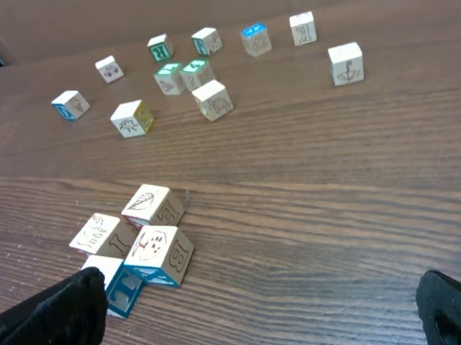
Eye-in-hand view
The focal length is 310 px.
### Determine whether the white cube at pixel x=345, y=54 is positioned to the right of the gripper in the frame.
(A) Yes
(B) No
A

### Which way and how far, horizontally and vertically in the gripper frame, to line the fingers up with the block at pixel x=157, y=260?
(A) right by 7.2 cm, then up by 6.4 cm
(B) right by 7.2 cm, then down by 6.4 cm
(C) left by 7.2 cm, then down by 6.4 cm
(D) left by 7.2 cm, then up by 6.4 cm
C

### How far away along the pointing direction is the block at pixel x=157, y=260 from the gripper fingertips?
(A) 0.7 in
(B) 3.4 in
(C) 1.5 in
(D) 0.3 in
B

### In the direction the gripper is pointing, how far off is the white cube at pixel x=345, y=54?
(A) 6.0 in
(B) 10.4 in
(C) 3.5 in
B

